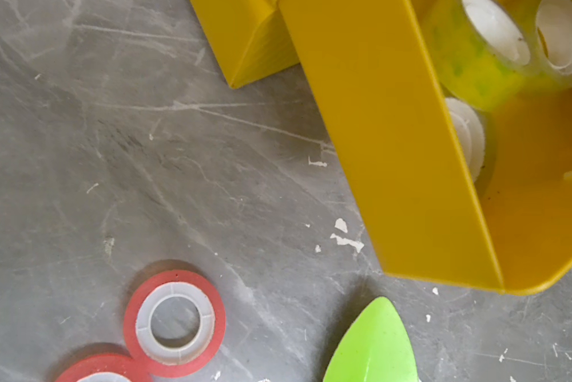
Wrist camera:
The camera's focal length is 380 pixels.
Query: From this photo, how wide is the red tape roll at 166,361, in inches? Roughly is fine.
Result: 2
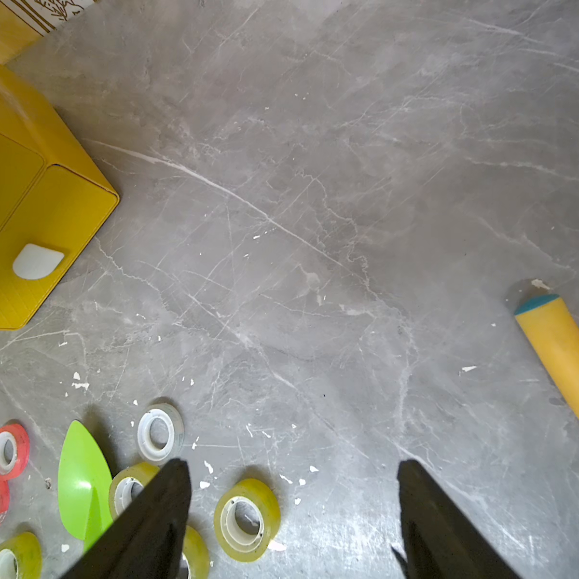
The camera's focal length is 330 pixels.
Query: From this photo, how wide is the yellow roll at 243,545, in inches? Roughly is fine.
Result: 2
